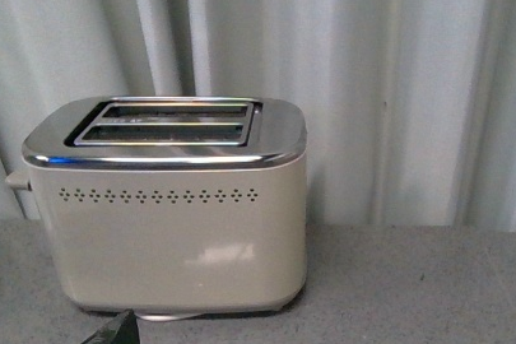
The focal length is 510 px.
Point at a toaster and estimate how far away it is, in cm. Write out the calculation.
Location: (171, 198)
Edge pixels: (38, 208), (305, 208)
Apparent span = 305 − 38 = 267 px
Actual span ≈ 23.4 cm
Depth = focal length × actual span / apparent span = 510 × 23.4 / 267 = 44.7 cm
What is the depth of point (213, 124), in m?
0.470
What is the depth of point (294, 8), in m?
0.568
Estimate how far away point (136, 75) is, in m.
0.599
